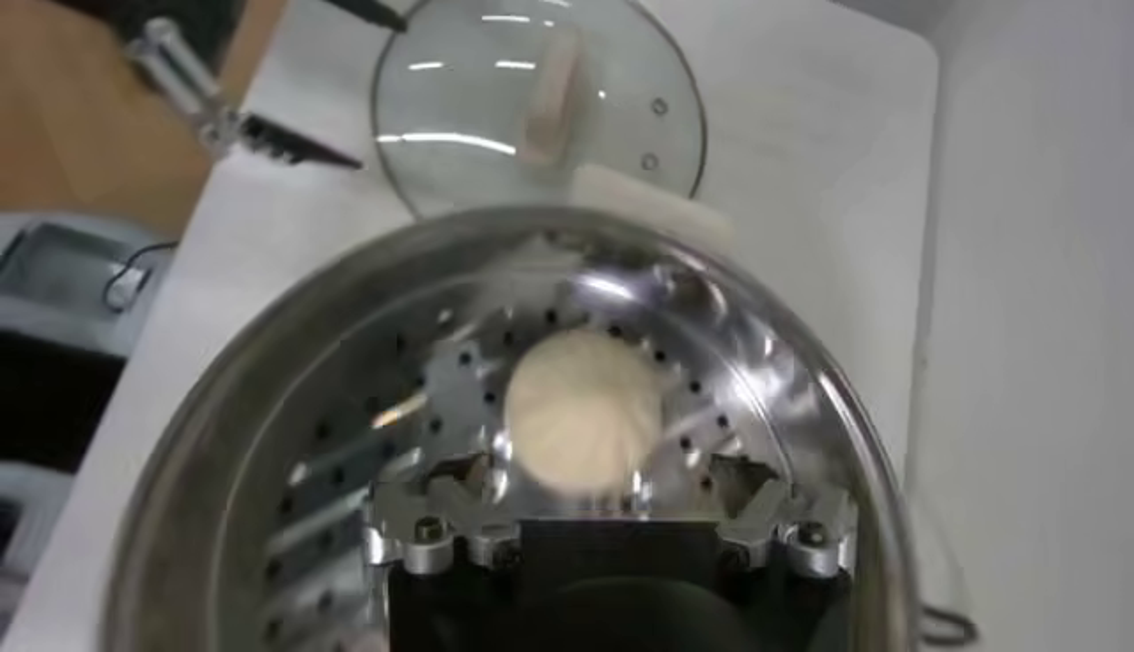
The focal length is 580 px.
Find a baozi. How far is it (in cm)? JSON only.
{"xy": [583, 408], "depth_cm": 25.3}
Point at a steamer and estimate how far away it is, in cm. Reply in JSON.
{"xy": [282, 426], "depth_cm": 26.5}
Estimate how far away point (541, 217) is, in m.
0.25
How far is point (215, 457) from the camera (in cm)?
22.5
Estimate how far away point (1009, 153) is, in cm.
47.3
